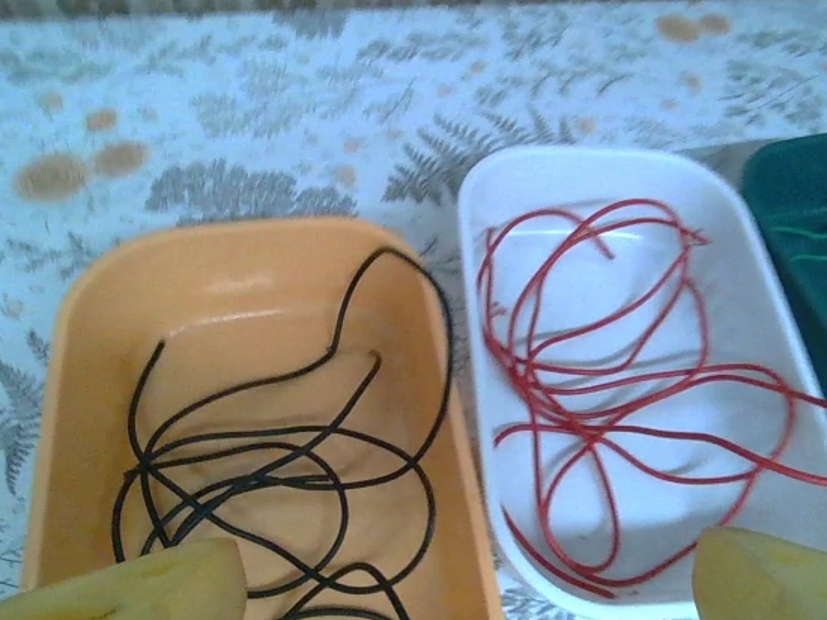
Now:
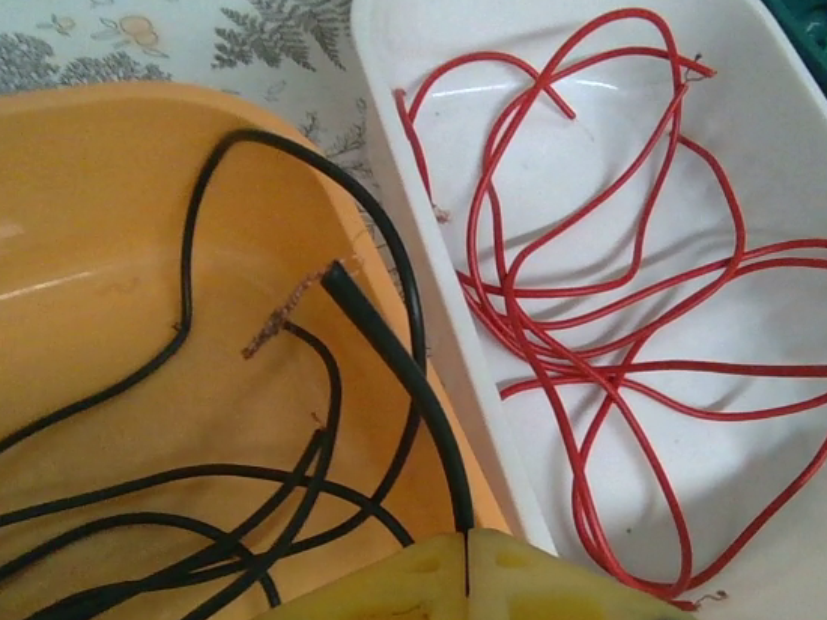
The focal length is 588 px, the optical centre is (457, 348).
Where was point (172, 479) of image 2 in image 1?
[306, 431]
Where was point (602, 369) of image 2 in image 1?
[587, 427]
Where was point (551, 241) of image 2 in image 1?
[574, 337]
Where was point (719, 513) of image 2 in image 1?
[652, 545]
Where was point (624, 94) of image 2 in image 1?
[654, 247]
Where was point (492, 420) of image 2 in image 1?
[479, 420]
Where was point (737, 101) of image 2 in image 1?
[722, 263]
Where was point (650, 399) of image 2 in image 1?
[620, 456]
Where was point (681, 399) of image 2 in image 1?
[642, 460]
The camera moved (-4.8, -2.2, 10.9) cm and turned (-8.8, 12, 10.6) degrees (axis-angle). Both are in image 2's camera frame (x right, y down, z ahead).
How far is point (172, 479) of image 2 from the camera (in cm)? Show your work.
Match in image 1: (306, 431)
Lens distortion: small
With the camera's turn undone = (306, 431) rotated by (8.8, -12, -10.6) degrees = (180, 383)
Shift in y = 383 - 479 = -96 px
Pixels from centre = 383 - 348 = 35 px
Depth = (focal length × move down - pixels from centre × move ahead) / shift = (588 × (-2.2) - 35 × 10.9) / (-96) = (-1293.6 - 381.5) / (-96) = -1675.1 / (-96) = 17.4 cm
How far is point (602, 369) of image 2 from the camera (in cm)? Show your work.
Match in image 1: (587, 427)
Lens distortion: small
With the camera's turn undone = (587, 427) rotated by (8.8, -12, -10.6) degrees = (465, 322)
Shift in x = 465 - 602 = -137 px
Pixels from centre = 465 - 457 = 8 px
Depth = (focal length × move right - pixels from centre × move ahead) / shift = (588 × (-4.8) - 8 × 10.9) / (-137) = (-2822.4 - 87.2) / (-137) = -2909.6 / (-137) = 21.2 cm
